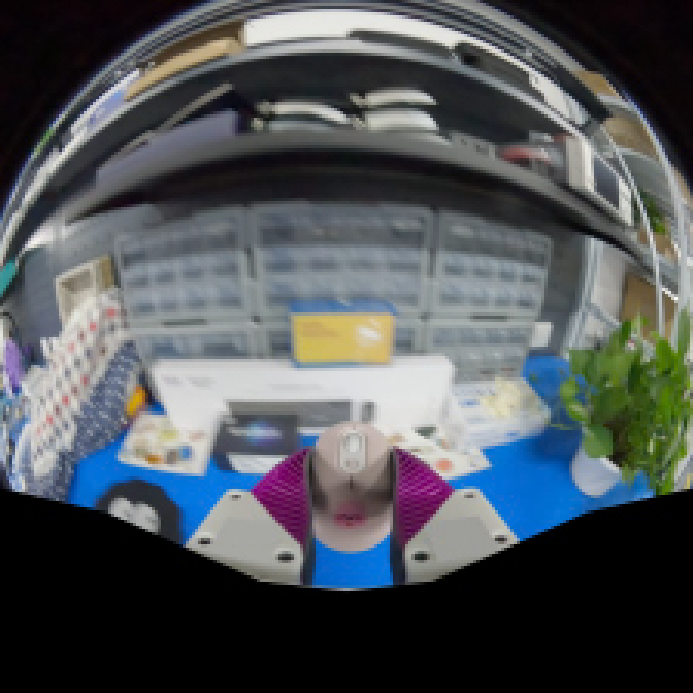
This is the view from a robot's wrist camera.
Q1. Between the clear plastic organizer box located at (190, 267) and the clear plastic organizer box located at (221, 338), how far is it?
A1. Roughly 5.5 inches in a straight line.

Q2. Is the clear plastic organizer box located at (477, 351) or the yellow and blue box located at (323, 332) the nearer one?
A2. The yellow and blue box.

